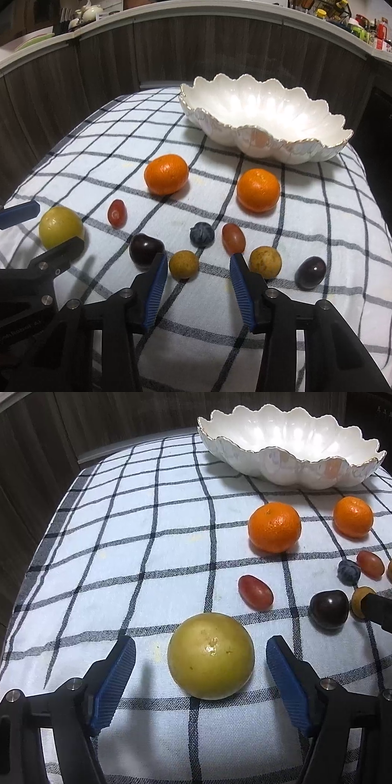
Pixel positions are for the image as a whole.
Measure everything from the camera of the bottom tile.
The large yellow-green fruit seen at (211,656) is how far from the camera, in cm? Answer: Approximately 9.8cm.
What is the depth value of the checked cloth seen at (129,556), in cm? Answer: Somewhere near 20.7cm.
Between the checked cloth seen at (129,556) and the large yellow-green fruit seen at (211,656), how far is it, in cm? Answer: I'd say 14.2cm.
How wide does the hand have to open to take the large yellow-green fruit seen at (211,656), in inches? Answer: 1.7in wide.
